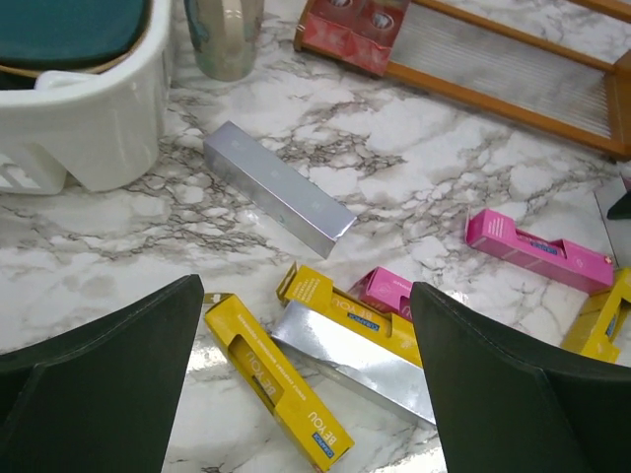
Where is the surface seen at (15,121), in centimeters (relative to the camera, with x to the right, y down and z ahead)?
(-19.9, -7.9, 25.1)

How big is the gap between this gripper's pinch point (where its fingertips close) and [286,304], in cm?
21.5

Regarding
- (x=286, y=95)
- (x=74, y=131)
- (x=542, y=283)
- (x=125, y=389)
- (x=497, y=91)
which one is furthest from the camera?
(x=497, y=91)

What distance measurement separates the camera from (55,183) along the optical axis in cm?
35.3

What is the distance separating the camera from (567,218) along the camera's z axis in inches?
19.35

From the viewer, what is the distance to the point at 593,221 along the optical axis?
49.8 centimetres

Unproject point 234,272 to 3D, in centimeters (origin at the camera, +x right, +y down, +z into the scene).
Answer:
(-8.3, 3.1, 38.2)

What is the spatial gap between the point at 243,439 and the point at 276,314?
0.365 feet

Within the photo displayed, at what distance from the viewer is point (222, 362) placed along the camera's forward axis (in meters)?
0.35

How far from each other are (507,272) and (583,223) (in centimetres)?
14.7

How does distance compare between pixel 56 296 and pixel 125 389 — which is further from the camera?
pixel 56 296

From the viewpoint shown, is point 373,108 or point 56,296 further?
point 373,108

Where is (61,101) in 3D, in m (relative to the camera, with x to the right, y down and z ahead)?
(-0.160, -0.087, 0.238)

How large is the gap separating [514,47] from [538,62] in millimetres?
45

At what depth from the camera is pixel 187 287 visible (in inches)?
5.43

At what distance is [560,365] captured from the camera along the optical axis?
0.224ft

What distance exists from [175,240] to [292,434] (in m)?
0.21

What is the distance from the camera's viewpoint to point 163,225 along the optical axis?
38.7 cm

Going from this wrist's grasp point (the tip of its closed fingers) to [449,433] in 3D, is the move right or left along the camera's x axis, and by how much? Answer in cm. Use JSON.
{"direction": "right", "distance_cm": 4.3}

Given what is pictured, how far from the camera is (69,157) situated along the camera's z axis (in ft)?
1.01

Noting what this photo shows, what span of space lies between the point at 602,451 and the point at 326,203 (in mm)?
336

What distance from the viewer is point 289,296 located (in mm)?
346

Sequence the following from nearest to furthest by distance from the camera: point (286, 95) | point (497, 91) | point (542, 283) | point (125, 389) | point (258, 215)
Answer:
point (125, 389), point (258, 215), point (542, 283), point (286, 95), point (497, 91)

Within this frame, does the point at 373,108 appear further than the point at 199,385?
Yes

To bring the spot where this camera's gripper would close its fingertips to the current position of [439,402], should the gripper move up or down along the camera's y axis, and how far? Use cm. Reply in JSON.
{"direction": "down", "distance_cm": 3.0}

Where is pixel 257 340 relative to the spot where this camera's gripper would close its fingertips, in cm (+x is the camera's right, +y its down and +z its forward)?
(-4.4, 6.4, 17.3)

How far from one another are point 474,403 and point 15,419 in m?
0.09
